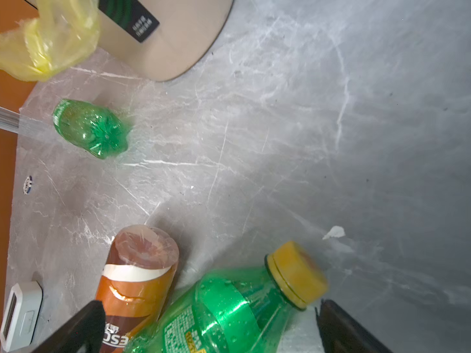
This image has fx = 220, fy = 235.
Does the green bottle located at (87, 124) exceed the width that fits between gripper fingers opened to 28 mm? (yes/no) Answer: yes
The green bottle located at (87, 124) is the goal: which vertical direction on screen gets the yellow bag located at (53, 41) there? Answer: down
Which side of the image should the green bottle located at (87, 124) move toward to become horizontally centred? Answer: right
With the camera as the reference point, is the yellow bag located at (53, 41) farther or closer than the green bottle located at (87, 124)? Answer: closer
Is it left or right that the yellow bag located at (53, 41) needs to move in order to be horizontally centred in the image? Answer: right
